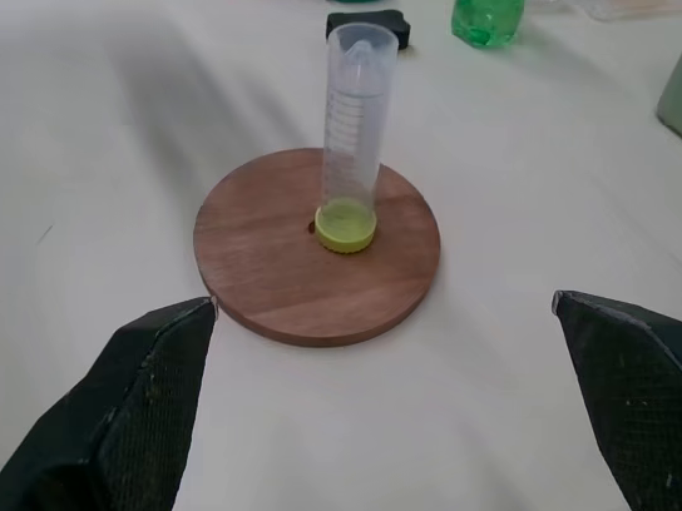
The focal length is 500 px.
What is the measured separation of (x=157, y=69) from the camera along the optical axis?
392 millimetres

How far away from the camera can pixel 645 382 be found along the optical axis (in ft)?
0.239

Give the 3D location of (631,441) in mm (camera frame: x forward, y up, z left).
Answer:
(76, -29, -45)

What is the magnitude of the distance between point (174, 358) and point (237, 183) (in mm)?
238

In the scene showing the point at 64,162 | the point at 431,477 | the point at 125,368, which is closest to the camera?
the point at 125,368

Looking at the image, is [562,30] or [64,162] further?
[562,30]

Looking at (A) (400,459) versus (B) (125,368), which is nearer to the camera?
(B) (125,368)

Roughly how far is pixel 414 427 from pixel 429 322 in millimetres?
59

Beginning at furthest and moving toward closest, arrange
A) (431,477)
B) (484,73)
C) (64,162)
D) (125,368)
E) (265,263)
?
(484,73), (64,162), (265,263), (431,477), (125,368)

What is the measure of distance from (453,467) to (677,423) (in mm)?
171

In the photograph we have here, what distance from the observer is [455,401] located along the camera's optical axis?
0.240m

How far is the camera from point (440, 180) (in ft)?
1.094

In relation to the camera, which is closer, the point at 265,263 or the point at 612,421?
the point at 612,421

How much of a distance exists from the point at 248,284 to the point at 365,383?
79mm

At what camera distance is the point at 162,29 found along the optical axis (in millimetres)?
429

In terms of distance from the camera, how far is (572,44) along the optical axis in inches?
18.71

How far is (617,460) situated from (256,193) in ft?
0.827

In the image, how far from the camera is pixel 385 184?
1.034ft

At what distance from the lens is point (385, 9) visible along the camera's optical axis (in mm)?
451

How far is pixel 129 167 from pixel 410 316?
0.669 ft

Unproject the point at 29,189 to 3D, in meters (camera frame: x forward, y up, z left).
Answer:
(0.304, 0.041, 0.193)

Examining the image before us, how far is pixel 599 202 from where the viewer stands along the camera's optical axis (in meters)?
0.336

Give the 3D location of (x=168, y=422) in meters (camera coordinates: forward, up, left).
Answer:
(0.075, -0.026, 0.026)
